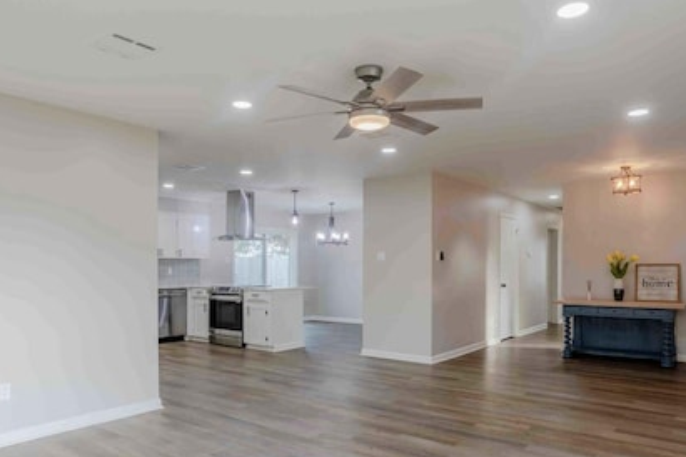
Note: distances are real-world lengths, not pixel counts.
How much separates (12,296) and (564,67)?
153 inches

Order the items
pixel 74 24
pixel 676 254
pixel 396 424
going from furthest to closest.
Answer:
pixel 676 254
pixel 396 424
pixel 74 24

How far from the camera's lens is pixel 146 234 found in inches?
179

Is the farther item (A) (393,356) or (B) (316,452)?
(A) (393,356)

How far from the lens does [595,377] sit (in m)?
5.81

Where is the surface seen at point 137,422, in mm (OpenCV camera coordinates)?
(-1604, 1521, 4069)

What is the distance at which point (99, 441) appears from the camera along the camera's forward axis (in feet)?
12.0

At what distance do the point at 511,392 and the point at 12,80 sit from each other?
479cm

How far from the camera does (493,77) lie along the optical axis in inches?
137

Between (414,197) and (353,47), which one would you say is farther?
(414,197)

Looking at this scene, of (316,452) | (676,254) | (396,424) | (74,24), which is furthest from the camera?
(676,254)

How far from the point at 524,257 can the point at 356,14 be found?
7780mm

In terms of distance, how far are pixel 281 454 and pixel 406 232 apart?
395 centimetres

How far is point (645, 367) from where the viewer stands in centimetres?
639

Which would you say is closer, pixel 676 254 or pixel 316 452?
pixel 316 452

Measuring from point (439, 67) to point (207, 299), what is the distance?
20.3 feet

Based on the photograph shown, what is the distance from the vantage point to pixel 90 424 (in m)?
4.01

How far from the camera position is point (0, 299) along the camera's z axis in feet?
11.9

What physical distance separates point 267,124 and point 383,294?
3.26 meters

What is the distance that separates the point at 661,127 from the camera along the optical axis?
4691mm

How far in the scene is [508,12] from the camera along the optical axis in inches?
103

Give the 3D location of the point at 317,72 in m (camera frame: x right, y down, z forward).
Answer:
(-0.16, -0.95, 3.38)

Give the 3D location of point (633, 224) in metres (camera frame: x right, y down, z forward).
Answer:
(3.78, -0.04, 7.12)
